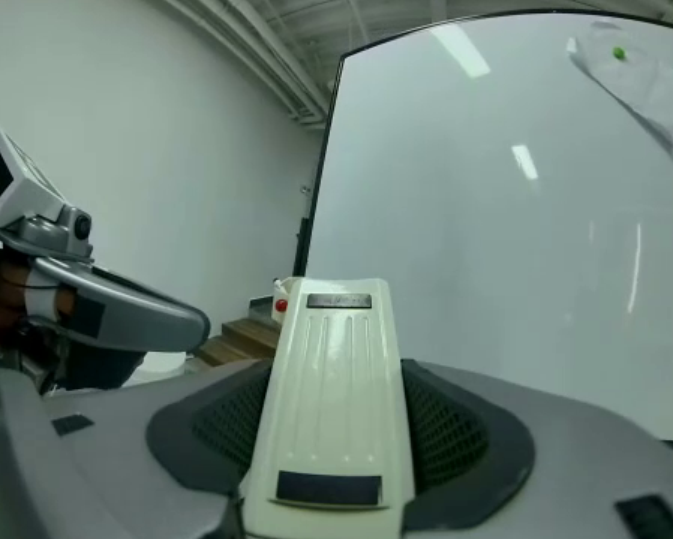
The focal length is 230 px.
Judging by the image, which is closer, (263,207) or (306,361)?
(306,361)

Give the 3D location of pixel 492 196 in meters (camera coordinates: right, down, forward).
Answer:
(0.286, -0.128, 0.355)

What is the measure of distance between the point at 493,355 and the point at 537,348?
0.254ft

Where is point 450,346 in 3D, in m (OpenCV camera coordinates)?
(0.216, 0.150, 0.402)

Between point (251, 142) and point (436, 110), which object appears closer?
point (436, 110)

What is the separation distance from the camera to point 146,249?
4.309 feet

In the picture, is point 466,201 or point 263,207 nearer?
point 466,201

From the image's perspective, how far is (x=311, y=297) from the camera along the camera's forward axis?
108 millimetres

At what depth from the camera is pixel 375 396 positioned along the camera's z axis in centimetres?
8.0

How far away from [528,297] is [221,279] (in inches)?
85.86

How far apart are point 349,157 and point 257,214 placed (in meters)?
1.91

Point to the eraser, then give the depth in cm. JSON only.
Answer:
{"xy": [329, 413], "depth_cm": 7.5}

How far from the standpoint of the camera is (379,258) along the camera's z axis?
498mm

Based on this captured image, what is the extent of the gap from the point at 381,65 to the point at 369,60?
0.06 metres

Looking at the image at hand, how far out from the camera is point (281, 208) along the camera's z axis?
2.56 metres

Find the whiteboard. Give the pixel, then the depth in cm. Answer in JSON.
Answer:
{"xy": [531, 238], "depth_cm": 31.6}

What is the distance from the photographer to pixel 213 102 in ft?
4.79

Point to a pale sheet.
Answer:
[636, 83]

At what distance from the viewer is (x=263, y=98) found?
1.90 m

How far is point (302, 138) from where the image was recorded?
259.9 cm
